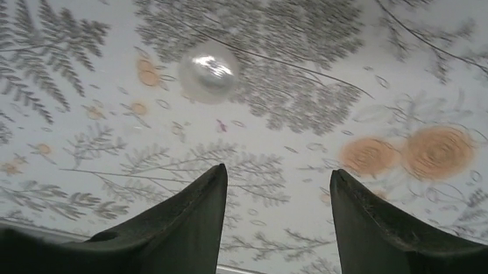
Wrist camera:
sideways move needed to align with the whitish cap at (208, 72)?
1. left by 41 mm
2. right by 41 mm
1
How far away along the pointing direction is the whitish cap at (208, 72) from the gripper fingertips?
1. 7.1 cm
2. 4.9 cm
1
